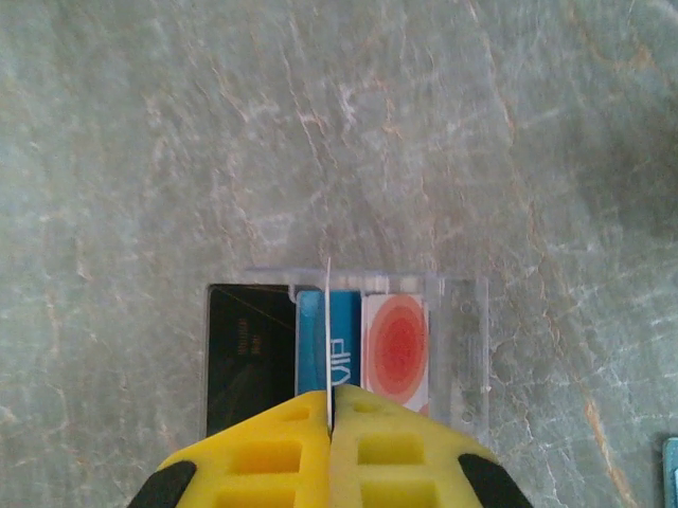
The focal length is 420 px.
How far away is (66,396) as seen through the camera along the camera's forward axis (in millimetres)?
326

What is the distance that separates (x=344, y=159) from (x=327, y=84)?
5.4 cm

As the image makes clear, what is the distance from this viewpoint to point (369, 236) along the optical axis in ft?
0.858

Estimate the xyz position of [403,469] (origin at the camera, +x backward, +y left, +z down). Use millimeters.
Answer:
(-60, -10, 31)

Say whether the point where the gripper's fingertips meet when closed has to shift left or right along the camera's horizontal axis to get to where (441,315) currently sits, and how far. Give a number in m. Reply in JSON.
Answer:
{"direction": "right", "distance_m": 0.062}

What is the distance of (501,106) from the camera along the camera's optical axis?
0.797 ft

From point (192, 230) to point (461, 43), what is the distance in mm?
217

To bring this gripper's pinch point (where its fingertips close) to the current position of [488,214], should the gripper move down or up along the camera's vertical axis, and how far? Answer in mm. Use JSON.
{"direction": "up", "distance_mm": 58}

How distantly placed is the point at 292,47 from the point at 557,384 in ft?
0.884

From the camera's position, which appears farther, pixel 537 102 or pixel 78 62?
pixel 78 62

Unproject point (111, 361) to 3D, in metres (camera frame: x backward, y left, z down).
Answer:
(-0.315, 0.169, 0.081)

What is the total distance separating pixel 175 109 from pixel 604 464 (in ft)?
1.165

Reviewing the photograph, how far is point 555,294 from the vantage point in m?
0.227

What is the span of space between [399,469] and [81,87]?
400 mm

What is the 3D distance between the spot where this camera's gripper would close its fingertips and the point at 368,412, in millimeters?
16

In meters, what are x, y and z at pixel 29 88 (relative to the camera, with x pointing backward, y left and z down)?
(-0.365, 0.269, -0.147)

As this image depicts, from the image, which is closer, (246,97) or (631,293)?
(631,293)

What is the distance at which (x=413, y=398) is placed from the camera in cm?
20.9

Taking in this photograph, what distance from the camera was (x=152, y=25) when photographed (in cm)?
32.7

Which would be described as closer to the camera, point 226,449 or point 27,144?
point 226,449

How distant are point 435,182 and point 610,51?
0.117 metres

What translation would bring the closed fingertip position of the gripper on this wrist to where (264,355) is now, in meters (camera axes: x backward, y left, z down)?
(-0.079, 0.030, 0.007)

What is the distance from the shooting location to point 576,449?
0.219 m

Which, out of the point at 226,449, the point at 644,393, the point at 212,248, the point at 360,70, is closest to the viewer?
the point at 226,449

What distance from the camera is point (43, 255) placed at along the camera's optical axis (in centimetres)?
34.5

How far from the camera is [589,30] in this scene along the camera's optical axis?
23.2 centimetres

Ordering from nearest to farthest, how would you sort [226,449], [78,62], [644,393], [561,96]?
[226,449] < [644,393] < [561,96] < [78,62]
